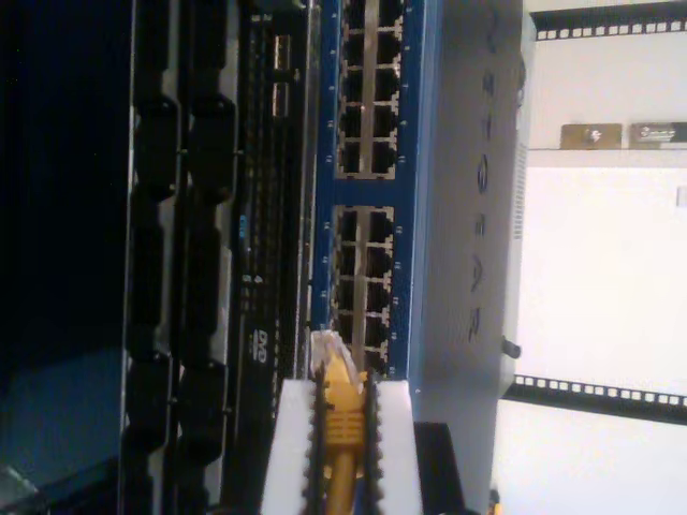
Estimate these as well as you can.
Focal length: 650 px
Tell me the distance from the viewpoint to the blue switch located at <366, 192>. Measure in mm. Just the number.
263
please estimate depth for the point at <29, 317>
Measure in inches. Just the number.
15.2
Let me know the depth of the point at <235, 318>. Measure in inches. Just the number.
10.8
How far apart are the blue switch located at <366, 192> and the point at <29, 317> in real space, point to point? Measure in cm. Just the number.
23.9
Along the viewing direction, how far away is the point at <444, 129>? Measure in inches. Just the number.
11.2
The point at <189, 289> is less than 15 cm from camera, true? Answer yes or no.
no
